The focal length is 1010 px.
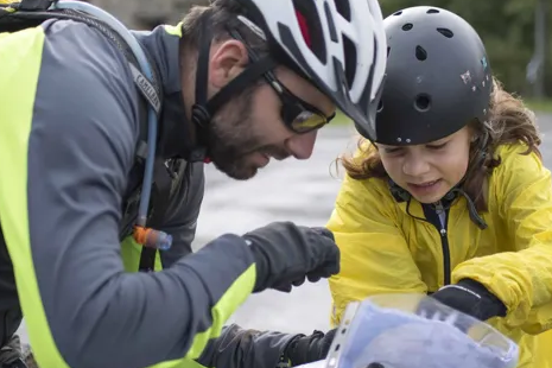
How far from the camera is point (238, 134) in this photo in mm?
2526

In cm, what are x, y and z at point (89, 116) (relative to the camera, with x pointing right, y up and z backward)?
(-39, 14, -208)

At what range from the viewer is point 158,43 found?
103 inches

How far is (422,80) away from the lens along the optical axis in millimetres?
3280

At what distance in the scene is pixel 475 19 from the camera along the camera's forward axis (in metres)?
45.8

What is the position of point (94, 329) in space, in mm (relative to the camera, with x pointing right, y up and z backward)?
(-359, -288, -1987)

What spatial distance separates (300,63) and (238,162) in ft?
1.04

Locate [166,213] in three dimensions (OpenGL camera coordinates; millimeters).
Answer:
(-326, -87, -3005)

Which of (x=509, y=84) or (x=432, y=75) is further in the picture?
(x=509, y=84)

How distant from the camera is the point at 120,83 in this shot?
2248mm

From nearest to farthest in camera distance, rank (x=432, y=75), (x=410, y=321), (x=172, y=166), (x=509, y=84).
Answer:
(x=410, y=321), (x=172, y=166), (x=432, y=75), (x=509, y=84)

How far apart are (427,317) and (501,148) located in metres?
1.20

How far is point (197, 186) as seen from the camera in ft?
10.3

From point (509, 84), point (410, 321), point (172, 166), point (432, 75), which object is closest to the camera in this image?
point (410, 321)

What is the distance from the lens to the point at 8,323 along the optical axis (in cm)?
278

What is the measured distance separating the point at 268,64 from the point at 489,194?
3.78ft

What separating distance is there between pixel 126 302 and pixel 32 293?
7.4 inches

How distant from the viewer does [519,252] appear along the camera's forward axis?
2960 mm

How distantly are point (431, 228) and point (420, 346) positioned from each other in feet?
3.79

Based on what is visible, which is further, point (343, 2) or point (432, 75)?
point (432, 75)

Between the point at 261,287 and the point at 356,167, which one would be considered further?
the point at 356,167

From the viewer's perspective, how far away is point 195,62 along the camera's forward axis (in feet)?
8.52

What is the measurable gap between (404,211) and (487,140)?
36 cm
